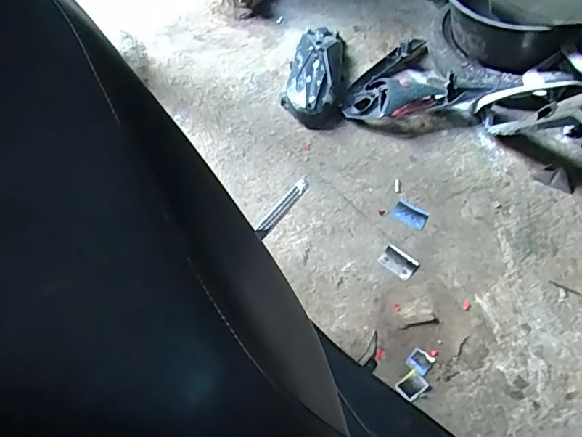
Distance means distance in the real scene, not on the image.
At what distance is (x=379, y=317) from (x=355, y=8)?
3.710ft

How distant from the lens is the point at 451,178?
1.372 m

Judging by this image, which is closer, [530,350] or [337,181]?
[530,350]

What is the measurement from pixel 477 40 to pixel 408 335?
895 millimetres

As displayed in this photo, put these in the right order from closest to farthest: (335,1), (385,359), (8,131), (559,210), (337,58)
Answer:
(8,131)
(385,359)
(559,210)
(337,58)
(335,1)

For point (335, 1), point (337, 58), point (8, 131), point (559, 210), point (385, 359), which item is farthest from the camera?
point (335, 1)

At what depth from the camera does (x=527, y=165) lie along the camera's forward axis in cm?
138.5

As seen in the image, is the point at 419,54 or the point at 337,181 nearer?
the point at 337,181

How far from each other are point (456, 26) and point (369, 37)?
0.987 feet

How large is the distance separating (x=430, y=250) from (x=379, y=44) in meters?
0.811

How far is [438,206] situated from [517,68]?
0.511 metres

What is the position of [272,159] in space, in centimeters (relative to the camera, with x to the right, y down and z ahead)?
(-5.2, -16.7, 140.4)

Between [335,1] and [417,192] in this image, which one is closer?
[417,192]

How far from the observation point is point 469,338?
3.719 ft

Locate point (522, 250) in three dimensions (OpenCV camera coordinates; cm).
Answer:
(58.1, 8.1, 124.5)

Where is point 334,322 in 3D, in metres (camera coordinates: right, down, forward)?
(0.102, 0.241, 1.152)

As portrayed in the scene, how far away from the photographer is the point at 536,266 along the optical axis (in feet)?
4.008

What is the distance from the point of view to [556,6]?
1243 millimetres

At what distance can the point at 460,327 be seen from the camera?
1.146 metres

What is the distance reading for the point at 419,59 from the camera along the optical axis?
5.295 feet

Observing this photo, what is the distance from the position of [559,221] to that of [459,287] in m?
0.338

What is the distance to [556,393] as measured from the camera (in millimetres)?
1061

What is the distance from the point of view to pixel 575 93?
1.179 metres
